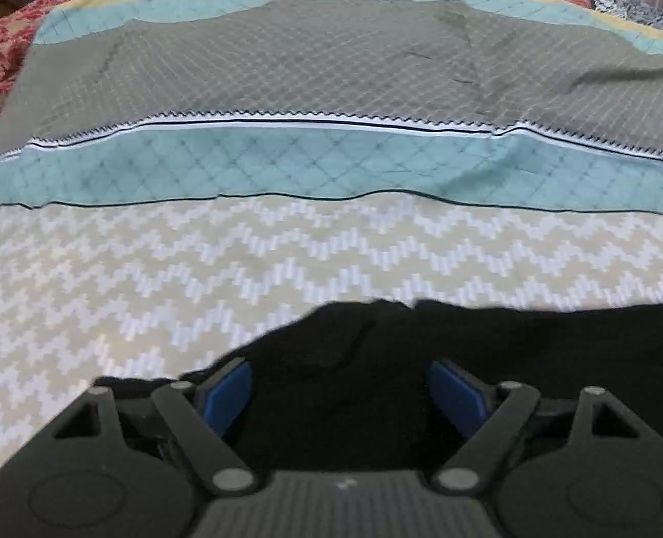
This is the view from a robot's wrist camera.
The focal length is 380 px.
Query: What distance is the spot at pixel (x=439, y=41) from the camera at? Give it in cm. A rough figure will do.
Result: About 37 cm
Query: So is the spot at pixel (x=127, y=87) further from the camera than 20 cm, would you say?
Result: Yes
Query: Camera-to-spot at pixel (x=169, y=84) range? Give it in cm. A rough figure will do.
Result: About 37 cm
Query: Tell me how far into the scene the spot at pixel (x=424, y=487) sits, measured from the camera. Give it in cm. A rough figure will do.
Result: About 6 cm
